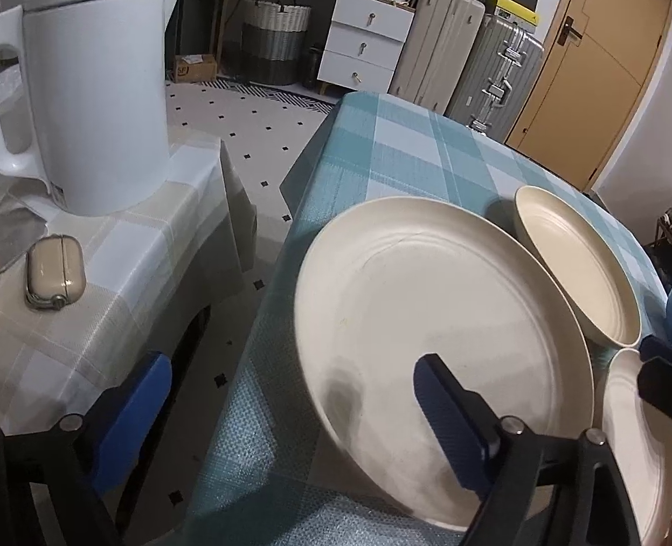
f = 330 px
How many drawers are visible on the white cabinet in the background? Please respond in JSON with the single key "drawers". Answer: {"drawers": 3}
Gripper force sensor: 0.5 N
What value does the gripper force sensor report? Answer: 0.5 N
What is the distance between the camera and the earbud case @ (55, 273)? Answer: 184 millimetres
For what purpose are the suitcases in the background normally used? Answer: They are normally used for carrying clothes and belongings when travelling.
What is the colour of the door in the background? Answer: Light orange-brown
